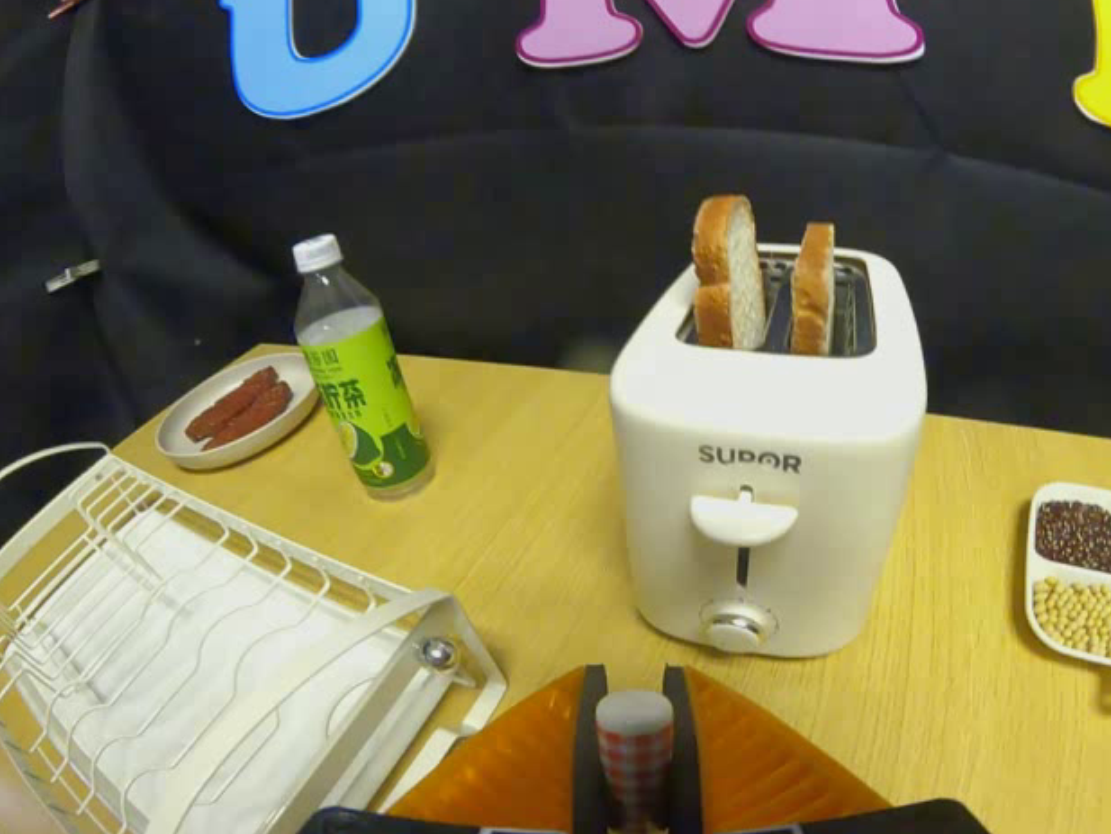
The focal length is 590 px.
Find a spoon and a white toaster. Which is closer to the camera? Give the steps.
Spoon: at (636, 761), depth ≈ 9.2 cm
White toaster: at (762, 472), depth ≈ 20.0 cm
Compare the depths: 9.2 < 20.0
Closer: spoon
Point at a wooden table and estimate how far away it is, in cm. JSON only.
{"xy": [1005, 779], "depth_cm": 19.2}
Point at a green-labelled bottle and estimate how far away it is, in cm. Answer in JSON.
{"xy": [361, 375], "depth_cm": 34.3}
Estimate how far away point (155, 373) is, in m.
0.75
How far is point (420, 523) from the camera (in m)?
0.39
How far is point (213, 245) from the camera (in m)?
0.64
